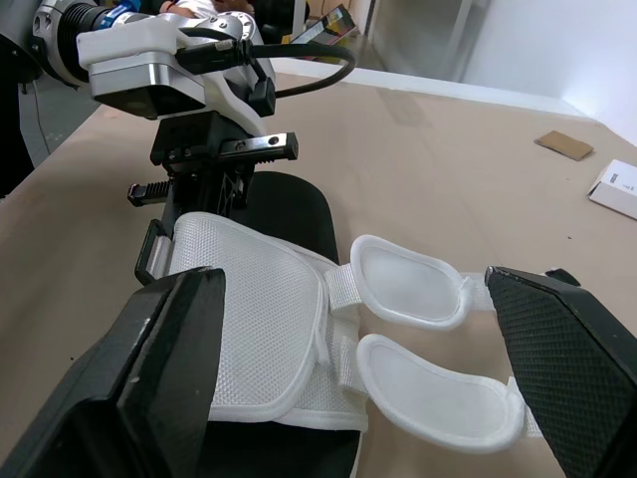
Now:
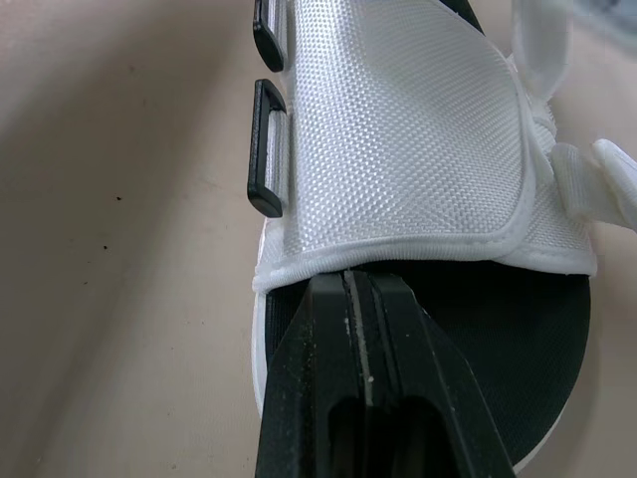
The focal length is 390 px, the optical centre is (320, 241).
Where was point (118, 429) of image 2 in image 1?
out of view
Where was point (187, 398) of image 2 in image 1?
out of view
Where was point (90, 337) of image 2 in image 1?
out of view
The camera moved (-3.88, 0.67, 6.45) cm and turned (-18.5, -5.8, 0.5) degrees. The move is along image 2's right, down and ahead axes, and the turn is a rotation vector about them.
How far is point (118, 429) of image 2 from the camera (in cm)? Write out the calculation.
In image 1: out of view, so can't triangulate
Estimated depth: about 11.2 cm
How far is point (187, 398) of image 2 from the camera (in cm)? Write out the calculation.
In image 1: out of view, so can't triangulate
Estimated depth: about 11.8 cm
